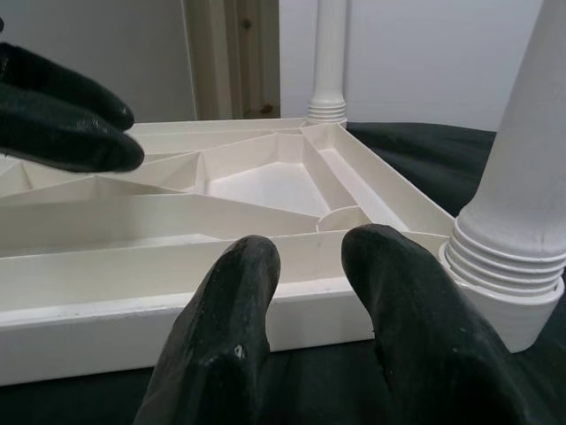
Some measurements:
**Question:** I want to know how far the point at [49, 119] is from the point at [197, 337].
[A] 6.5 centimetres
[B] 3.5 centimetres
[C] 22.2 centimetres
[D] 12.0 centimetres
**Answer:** [D]

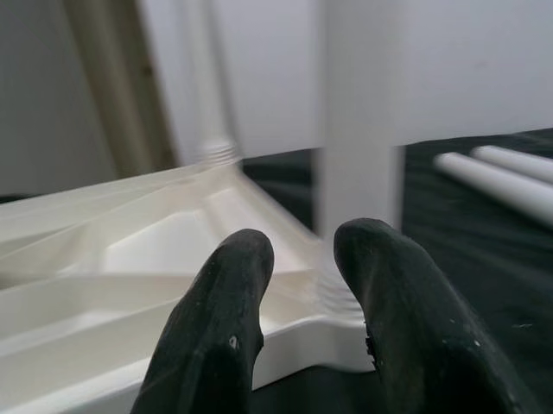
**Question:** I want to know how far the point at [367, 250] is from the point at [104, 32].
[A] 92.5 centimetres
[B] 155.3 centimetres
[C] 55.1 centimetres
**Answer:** [A]

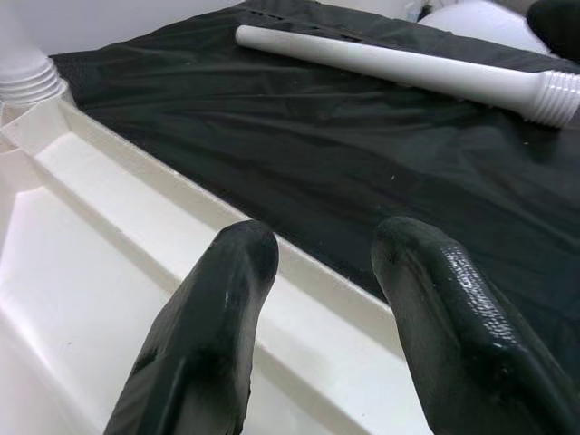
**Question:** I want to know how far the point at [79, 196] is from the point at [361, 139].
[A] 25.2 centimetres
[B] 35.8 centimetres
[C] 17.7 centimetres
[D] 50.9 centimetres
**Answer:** [A]

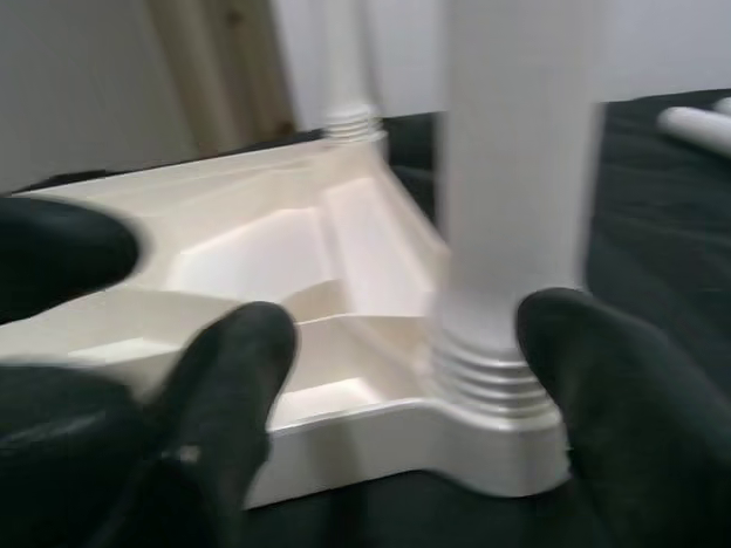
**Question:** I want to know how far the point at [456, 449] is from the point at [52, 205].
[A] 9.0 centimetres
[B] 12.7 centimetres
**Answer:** [B]

